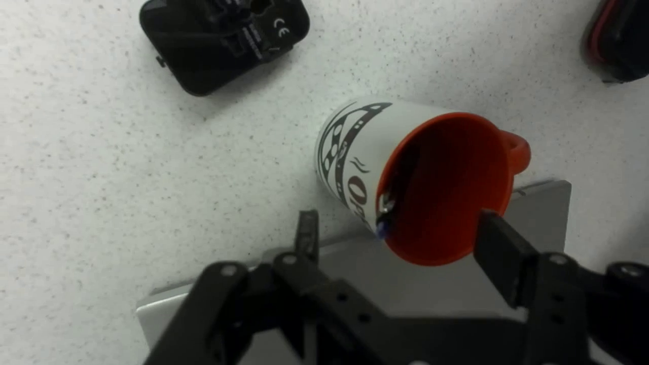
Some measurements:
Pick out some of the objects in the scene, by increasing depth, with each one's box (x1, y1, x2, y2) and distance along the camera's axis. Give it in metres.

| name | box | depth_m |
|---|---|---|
| black plastic device | [140, 0, 310, 96] | 0.183 |
| white and red mug | [315, 96, 531, 266] | 0.218 |
| black plastic device | [586, 0, 649, 83] | 0.288 |

